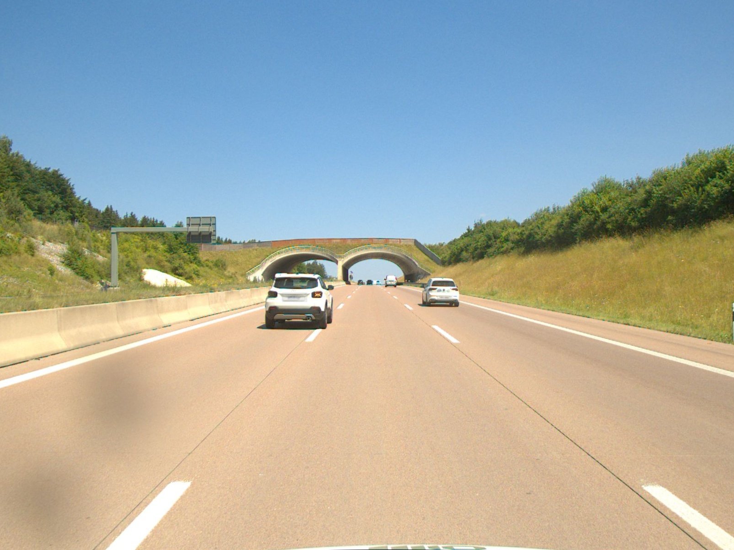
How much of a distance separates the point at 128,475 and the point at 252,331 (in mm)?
14539

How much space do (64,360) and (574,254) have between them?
2197 inches

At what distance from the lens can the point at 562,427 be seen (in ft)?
24.9

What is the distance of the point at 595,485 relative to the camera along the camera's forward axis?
548 centimetres

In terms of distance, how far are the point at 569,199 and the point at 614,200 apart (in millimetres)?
11938

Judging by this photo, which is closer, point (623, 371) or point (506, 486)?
point (506, 486)

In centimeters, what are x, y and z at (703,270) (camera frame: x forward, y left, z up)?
(3210, -1479, 20)

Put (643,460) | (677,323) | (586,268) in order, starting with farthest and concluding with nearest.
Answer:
(586,268)
(677,323)
(643,460)

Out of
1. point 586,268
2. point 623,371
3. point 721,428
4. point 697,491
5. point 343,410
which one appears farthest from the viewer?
point 586,268

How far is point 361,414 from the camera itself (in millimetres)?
8330

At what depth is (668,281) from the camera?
3440 cm

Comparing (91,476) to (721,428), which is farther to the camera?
(721,428)

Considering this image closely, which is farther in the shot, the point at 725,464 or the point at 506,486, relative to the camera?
the point at 725,464

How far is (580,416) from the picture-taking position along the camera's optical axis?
322 inches

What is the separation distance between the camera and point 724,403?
904 cm

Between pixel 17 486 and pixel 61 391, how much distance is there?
4.69 meters

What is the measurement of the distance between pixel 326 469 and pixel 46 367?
818 cm

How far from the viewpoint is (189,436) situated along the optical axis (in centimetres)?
715

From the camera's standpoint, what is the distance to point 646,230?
53.9 metres

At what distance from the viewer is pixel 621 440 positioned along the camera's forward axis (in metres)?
7.01

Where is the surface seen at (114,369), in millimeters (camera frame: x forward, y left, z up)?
(12117, 4079, -1457)

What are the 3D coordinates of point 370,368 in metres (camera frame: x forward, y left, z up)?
(12.33, -0.06, -1.48)

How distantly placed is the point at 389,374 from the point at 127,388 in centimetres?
387
